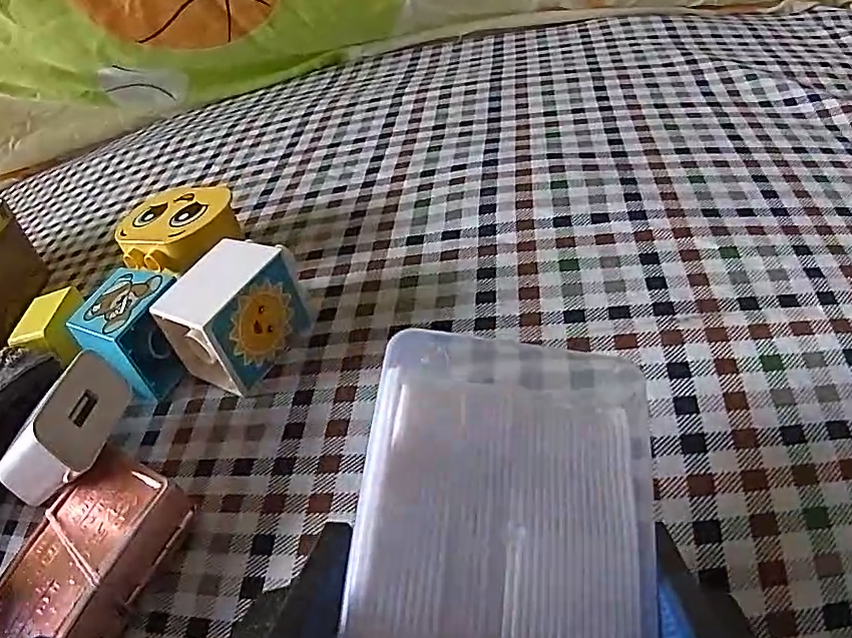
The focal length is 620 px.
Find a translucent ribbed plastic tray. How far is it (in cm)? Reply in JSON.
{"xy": [496, 630], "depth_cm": 9.2}
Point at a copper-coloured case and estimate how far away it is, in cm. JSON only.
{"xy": [107, 530], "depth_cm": 13.4}
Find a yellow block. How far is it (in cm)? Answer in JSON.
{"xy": [40, 327], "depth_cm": 18.5}
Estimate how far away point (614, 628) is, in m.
0.093
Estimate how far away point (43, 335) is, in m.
0.183
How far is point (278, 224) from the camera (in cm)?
25.1
